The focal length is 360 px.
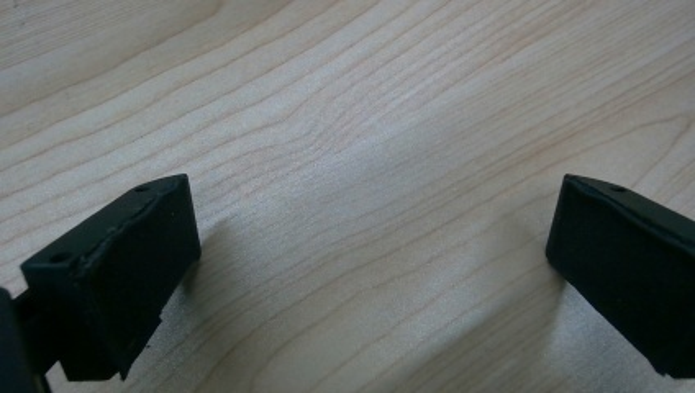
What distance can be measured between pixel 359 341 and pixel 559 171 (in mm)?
79

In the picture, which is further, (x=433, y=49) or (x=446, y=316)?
(x=433, y=49)

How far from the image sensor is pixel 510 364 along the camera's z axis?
0.289 feet

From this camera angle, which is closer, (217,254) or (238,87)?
(217,254)

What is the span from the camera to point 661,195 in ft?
0.348

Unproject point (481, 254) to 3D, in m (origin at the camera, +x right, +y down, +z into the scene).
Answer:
(0.037, 0.016, 0.099)

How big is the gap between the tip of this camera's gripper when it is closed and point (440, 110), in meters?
0.037

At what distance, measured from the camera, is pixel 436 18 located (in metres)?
0.131

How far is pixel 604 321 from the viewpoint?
0.303ft

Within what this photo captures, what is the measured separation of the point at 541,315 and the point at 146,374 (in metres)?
0.101

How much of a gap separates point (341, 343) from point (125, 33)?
12.8 centimetres

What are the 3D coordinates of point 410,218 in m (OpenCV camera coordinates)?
(0.018, 0.006, 0.102)

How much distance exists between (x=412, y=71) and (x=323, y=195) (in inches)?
2.15

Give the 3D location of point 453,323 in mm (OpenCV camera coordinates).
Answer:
(27, 33, 92)

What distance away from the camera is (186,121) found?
11.3cm

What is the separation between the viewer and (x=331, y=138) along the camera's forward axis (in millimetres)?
111

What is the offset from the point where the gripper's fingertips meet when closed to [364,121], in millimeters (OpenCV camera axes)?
(-4, -26, 2)

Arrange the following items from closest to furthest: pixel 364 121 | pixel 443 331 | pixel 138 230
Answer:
pixel 138 230, pixel 443 331, pixel 364 121

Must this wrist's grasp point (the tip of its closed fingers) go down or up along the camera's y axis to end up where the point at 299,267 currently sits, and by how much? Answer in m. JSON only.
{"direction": "down", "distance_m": 0.017}

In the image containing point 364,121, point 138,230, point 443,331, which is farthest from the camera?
point 364,121

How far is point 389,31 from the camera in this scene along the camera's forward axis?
12.8 cm

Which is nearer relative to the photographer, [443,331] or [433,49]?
[443,331]

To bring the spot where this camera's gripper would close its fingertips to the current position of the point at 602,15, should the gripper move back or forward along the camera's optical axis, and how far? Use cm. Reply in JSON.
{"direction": "forward", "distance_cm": 2.2}

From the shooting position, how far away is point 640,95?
0.393 ft

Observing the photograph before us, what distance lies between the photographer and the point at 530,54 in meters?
0.126

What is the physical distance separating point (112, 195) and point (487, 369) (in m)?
0.113

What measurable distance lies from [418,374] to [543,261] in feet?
0.152
